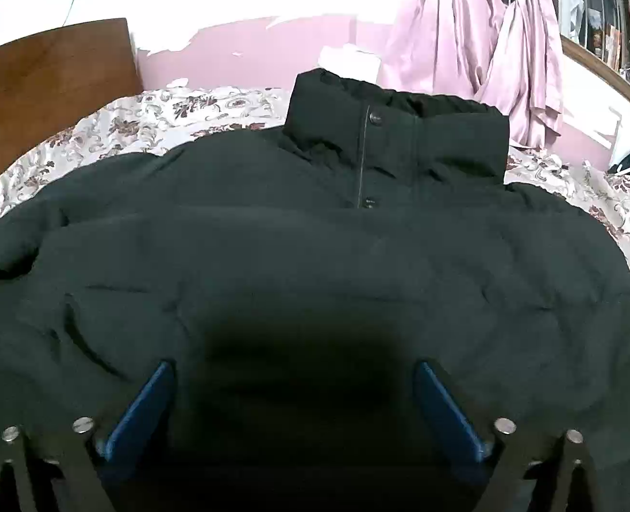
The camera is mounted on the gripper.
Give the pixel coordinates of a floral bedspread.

x=62, y=147

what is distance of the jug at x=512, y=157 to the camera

I can't spot any jug.

